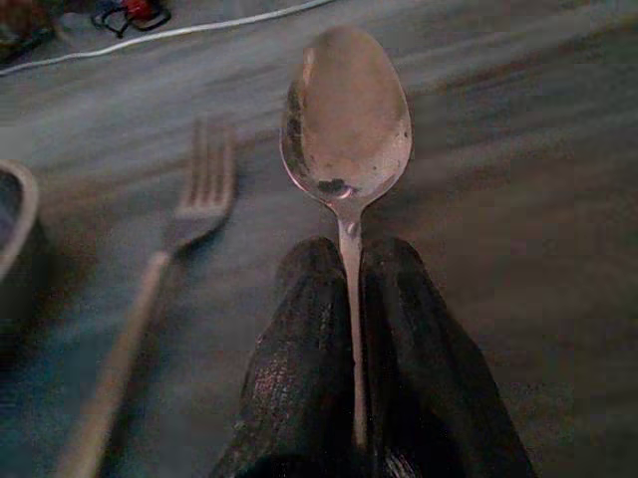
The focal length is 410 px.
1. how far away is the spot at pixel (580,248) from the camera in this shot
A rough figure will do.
11 cm
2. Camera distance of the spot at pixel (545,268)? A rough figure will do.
11 cm
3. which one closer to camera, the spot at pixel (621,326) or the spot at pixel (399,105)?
the spot at pixel (621,326)
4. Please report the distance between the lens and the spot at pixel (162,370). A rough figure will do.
11 cm
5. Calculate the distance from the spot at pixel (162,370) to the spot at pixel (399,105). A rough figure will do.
11 cm
